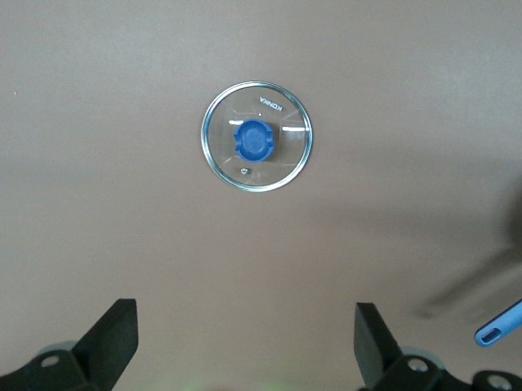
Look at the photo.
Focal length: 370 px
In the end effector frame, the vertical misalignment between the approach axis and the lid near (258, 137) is ninety-six millimetres up.
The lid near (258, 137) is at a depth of five hundred twenty-six millimetres.
